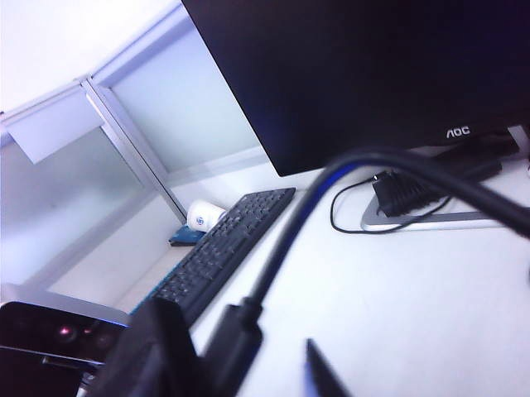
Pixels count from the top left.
What left-right shift would put the TCP in line with the hard drive @ (406, 188), in millimeters? Number only. Count right as positive.
=> 178
Suppose you drive the end effector forward by 530 mm. Would you still come up short of the hard drive @ (406, 188)?
=> nope
